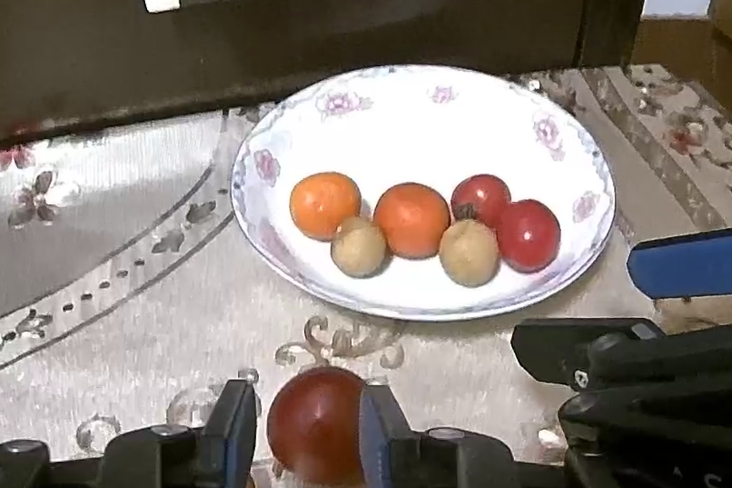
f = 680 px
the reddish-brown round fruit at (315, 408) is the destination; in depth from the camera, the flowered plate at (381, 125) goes closer
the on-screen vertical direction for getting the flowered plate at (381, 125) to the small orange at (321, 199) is down
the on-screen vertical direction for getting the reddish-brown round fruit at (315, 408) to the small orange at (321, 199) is up
